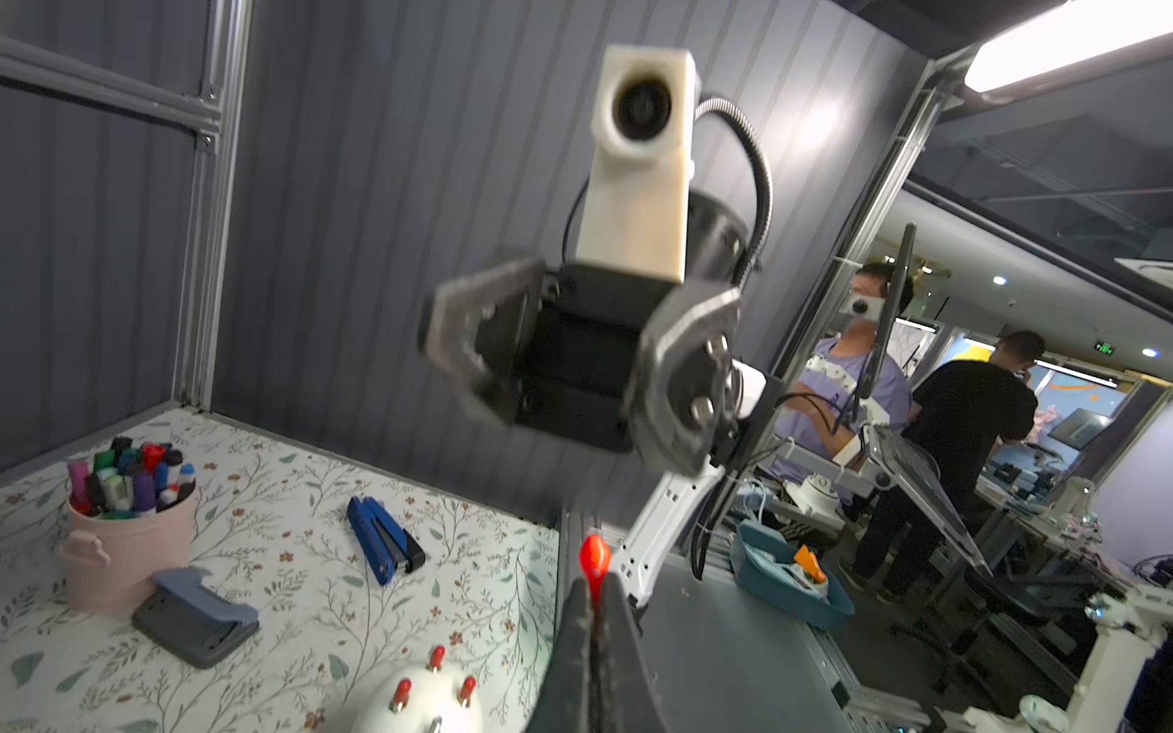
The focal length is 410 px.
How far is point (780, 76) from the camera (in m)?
0.64
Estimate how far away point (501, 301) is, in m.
0.15
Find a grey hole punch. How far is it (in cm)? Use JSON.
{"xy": [193, 618], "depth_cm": 43.9}
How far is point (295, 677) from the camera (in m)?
0.44
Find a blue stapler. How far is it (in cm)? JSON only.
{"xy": [384, 540], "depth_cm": 60.6}
